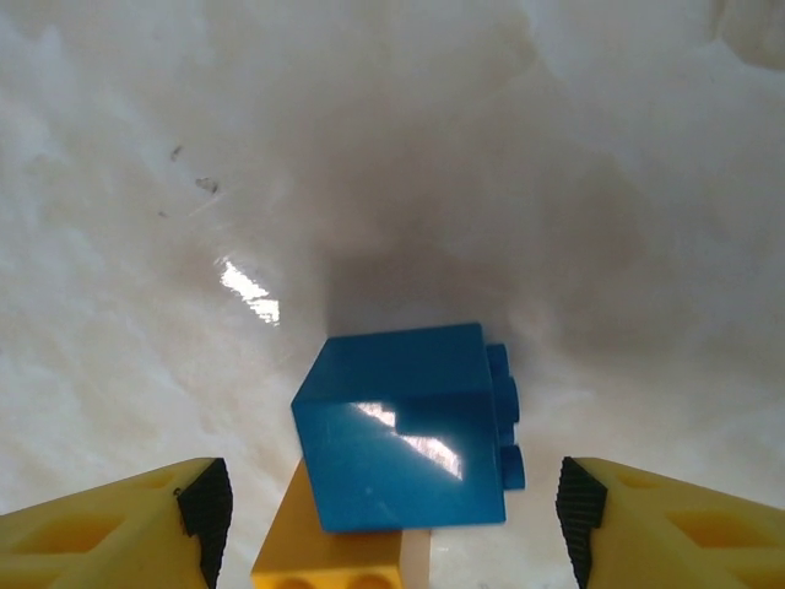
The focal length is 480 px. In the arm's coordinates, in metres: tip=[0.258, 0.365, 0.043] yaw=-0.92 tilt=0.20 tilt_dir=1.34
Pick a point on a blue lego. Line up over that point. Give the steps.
Blue lego: pixel (407, 416)
Where the gripper would land: (396, 478)
Gap right in the image ≈ 0.003 m
Gap up in the image ≈ 0.014 m
Image right, in the arm's axes = (cos(yaw), sin(yaw)) = (cos(-0.92), sin(-0.92)) = (0.606, -0.796)
Image up, in the arm's axes = (-sin(yaw), cos(yaw)) = (0.796, 0.606)
Move = gap right × image right + gap up × image up = 0.003 × (0.606, -0.796) + 0.014 × (0.796, 0.606) = (0.013, 0.006) m
Goal = tip + move = (0.258, 0.365) + (0.013, 0.006) = (0.271, 0.371) m
Length of the move = √(0.013² + 0.006²) = 0.014 m
Lined up to begin with (within 0.02 m)? 0.014 < 0.02, so yes
